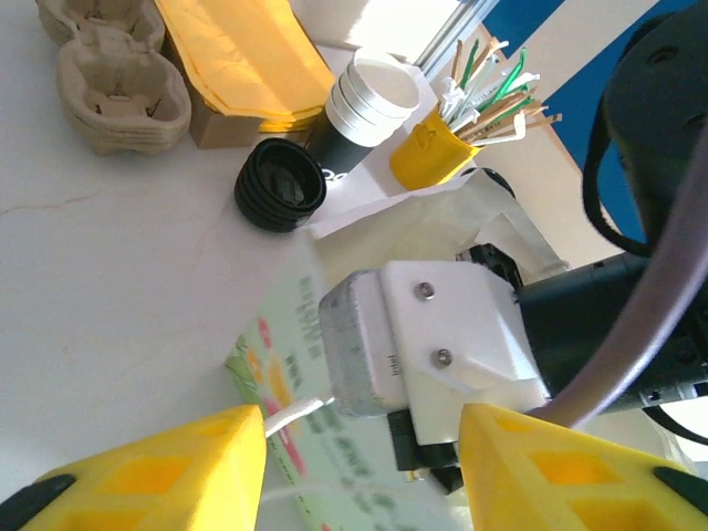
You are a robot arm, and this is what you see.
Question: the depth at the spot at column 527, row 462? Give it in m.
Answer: 0.066 metres

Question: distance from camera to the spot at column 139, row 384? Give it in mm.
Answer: 348 millimetres

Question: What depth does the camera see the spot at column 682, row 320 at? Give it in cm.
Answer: 14.0 centimetres

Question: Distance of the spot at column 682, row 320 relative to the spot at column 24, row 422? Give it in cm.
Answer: 38.3 centimetres

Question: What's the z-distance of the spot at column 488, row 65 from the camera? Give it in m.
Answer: 0.597 metres

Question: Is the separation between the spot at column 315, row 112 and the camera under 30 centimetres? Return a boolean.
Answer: False

